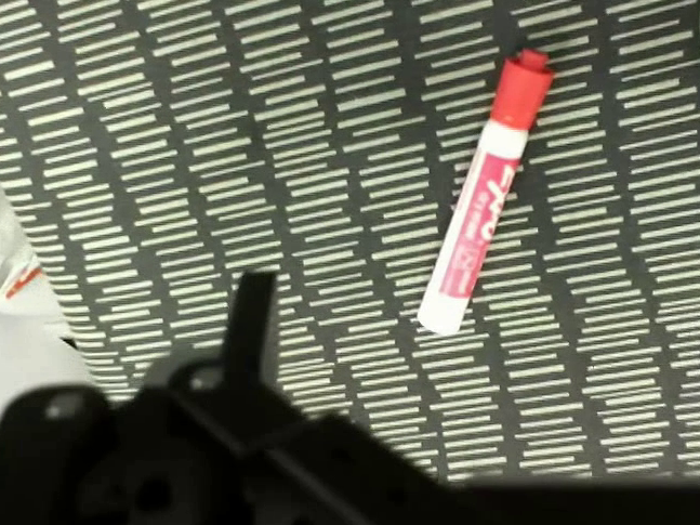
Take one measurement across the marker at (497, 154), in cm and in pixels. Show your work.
Real span: about 12.6 cm
Endpoints: (433, 332), (535, 51)
Apparent span = sqrt((535 - 433)^2 + (332 - 51)^2) = 299 px
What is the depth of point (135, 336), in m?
0.379
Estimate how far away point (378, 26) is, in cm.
30.1
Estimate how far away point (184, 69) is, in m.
0.320
